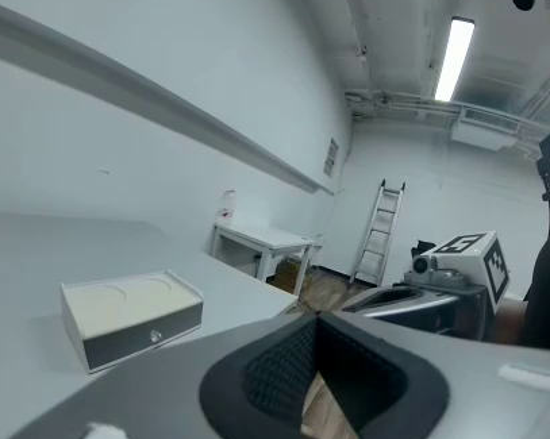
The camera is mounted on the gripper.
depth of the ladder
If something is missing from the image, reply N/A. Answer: Depth: 3.09 metres.
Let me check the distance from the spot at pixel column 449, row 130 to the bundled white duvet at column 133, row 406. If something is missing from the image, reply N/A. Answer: N/A
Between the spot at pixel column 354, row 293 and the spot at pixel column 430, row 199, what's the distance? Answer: 1.99 metres
